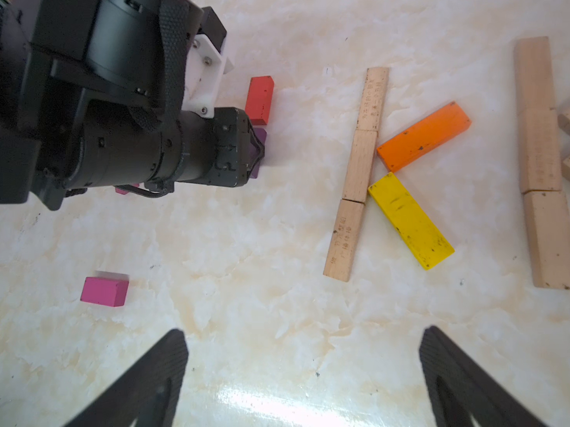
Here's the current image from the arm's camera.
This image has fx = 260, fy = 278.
The magenta painted block @ (103, 290) appears at a camera distance of 335 mm.
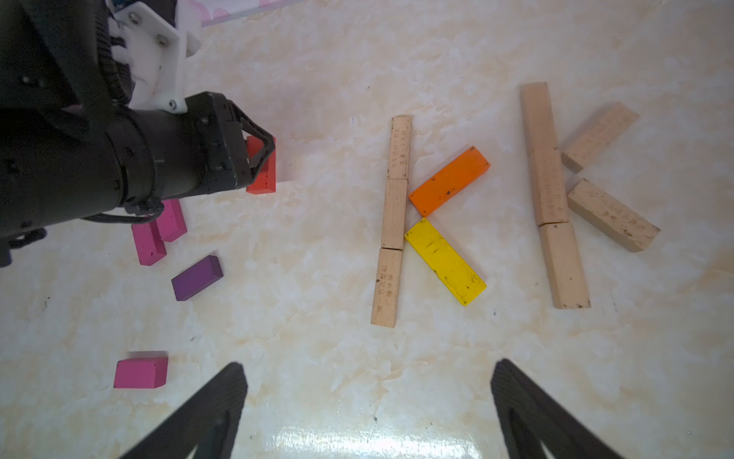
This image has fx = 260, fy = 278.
The orange block @ (465, 169) appears at a camera distance of 284 mm.
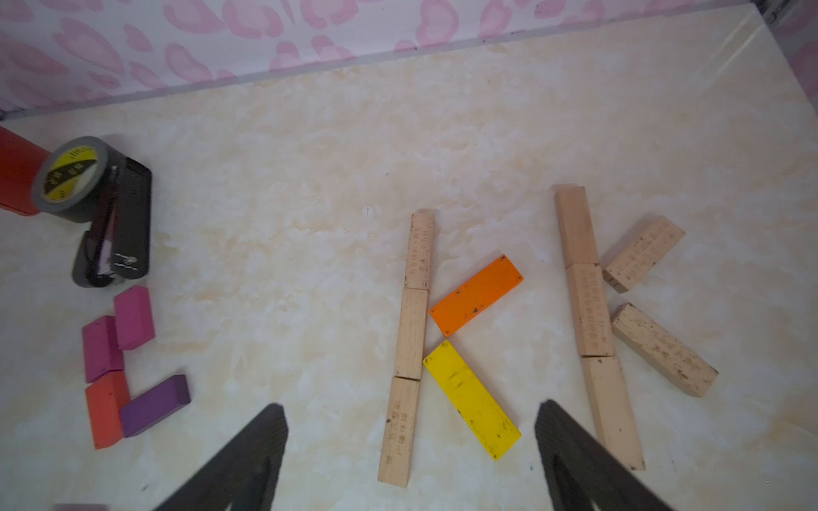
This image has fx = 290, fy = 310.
The orange block @ (498, 277) appears at a camera distance of 270 mm.
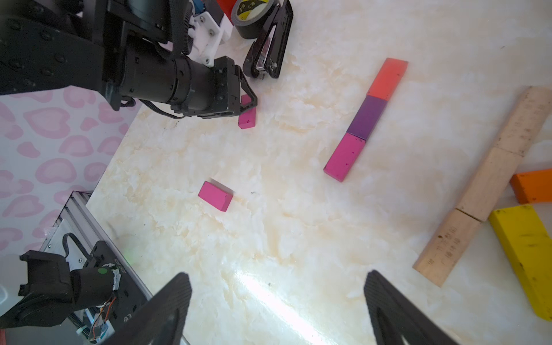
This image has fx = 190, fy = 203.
The laid pink block @ (340, 163) appears at a camera distance of 268 mm.
